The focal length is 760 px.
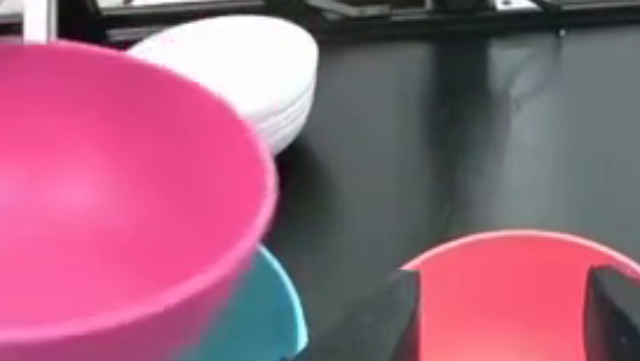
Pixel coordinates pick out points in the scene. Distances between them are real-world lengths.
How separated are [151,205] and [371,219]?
0.747 ft

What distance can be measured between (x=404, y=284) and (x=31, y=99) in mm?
241

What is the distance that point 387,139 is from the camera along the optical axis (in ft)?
1.881

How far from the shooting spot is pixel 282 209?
52.8 cm

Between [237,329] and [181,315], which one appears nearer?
[181,315]

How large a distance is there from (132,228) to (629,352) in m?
0.239

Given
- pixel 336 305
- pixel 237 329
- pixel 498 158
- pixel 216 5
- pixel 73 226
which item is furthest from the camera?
pixel 216 5

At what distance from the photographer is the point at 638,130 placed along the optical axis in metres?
0.529

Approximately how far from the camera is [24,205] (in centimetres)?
30.1

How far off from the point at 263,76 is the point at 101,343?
385 mm

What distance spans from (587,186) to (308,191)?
0.193m

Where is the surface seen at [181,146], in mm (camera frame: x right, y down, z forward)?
(-50, -13, 292)

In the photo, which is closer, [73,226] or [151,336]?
[151,336]

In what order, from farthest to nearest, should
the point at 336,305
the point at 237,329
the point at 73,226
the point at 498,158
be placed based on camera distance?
the point at 498,158 > the point at 336,305 > the point at 237,329 > the point at 73,226

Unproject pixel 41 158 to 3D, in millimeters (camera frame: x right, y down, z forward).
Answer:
(-105, -9, 306)

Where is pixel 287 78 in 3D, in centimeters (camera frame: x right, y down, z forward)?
(-2.2, -7.3, 55.2)

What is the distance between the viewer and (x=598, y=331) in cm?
9.3

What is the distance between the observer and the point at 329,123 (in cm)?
60.4

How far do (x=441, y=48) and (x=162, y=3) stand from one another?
1.016ft

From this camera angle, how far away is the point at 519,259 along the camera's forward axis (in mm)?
369

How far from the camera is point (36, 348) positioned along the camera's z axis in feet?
0.657

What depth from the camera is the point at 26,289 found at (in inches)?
10.99
